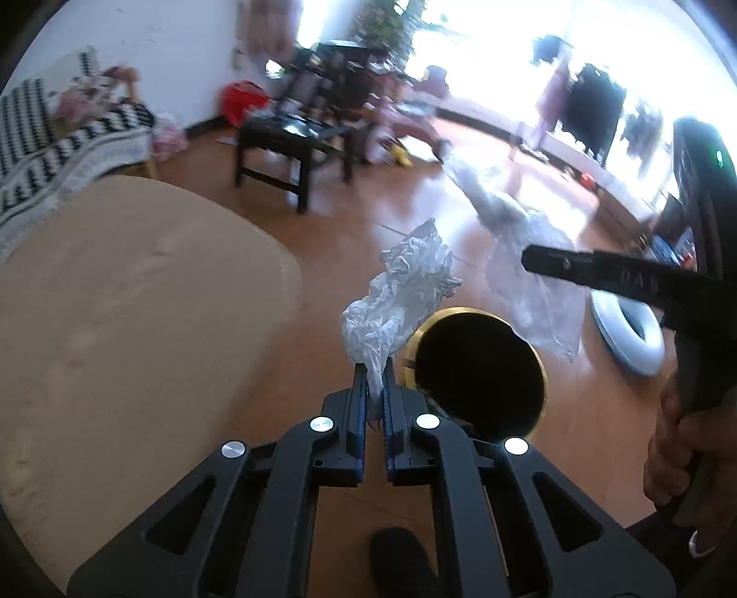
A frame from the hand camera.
[INFO] distance camera to the surface at 486,519: 0.040 metres
[INFO] Euclidean the surface at 263,78–the surface at 207,206: 2.356 metres
[INFO] estimated depth of the surface at 263,78: 1.697 metres
[INFO] distance between the surface at 289,353 and the surface at 201,488: 0.611 metres
[INFO] the surface at 421,402 z distance from camera: 0.088 metres
[INFO] depth of the surface at 289,353: 0.634 metres
[INFO] the surface at 542,167 / the surface at 486,519 distance: 2.847 metres
[INFO] viewer distance to the surface at 207,206: 0.251 metres
